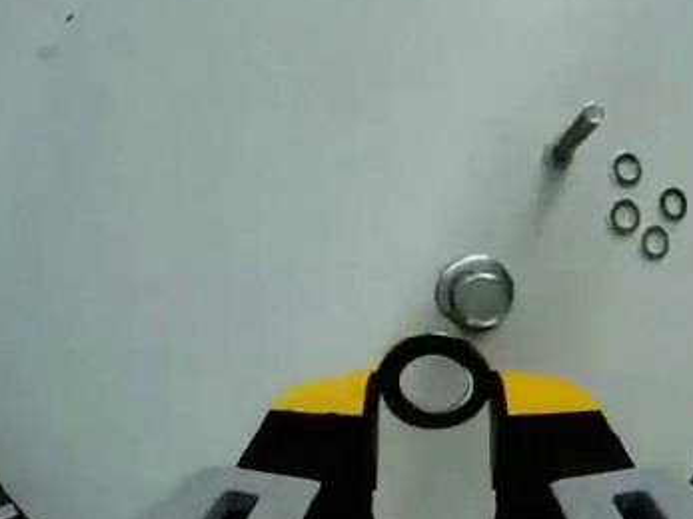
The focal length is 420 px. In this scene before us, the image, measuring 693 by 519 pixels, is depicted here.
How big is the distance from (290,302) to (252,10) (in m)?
0.191

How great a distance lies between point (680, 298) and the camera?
0.588ft

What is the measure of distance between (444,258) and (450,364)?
55 mm

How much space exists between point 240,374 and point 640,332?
0.222m

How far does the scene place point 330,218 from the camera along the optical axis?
22.6 centimetres

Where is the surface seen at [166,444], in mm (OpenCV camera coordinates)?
(-124, 126, 248)

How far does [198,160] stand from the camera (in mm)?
248

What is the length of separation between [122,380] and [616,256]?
12.42 inches

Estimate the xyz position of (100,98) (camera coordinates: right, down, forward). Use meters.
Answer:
(-0.199, -0.112, 0.275)

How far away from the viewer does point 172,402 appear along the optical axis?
0.810 feet

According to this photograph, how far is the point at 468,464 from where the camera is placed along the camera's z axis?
0.205m

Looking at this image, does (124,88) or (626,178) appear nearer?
(626,178)

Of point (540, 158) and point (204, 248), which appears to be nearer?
point (540, 158)

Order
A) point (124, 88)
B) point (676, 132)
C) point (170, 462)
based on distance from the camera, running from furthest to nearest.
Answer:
1. point (124, 88)
2. point (170, 462)
3. point (676, 132)

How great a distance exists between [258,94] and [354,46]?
0.065 metres

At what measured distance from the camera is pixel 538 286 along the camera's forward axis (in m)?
0.199

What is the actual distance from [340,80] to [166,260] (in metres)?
0.152

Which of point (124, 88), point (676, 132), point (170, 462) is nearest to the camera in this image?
point (676, 132)

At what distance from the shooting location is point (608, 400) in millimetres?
188

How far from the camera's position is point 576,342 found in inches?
7.62

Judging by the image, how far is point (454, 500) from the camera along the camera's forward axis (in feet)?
0.675

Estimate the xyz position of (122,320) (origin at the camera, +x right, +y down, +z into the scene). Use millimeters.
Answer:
(-153, 46, 258)

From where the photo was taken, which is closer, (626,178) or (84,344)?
(626,178)
